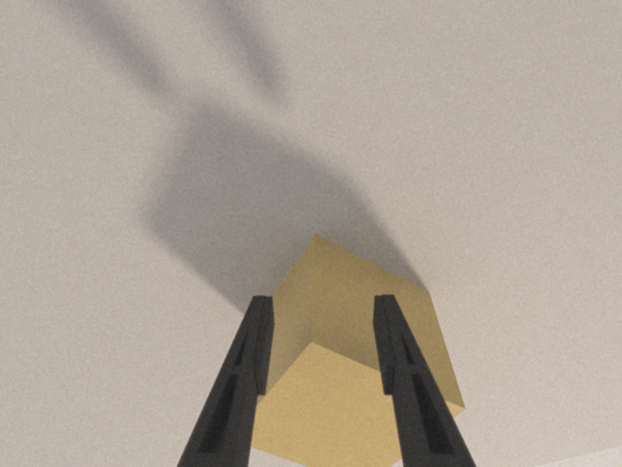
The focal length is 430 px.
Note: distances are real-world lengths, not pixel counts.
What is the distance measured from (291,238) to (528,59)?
106 millimetres

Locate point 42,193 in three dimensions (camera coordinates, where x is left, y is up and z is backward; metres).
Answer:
(0.107, 0.016, -0.169)

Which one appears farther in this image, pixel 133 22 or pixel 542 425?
pixel 542 425

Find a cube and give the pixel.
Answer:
(340,362)

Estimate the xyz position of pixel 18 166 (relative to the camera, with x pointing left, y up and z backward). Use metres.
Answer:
(0.112, 0.026, -0.163)

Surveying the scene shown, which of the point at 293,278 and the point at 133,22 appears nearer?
the point at 133,22

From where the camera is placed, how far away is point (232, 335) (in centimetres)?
20.9

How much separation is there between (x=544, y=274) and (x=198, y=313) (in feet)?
0.514

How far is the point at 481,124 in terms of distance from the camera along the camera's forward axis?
14.9cm

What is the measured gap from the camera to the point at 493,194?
164 mm

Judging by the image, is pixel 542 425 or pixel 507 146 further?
pixel 542 425

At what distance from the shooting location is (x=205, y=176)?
0.163 meters

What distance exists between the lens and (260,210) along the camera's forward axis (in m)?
0.171

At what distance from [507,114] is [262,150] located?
8.7 centimetres

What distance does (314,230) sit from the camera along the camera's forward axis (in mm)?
175

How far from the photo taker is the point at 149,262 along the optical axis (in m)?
0.186

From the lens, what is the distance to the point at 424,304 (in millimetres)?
180
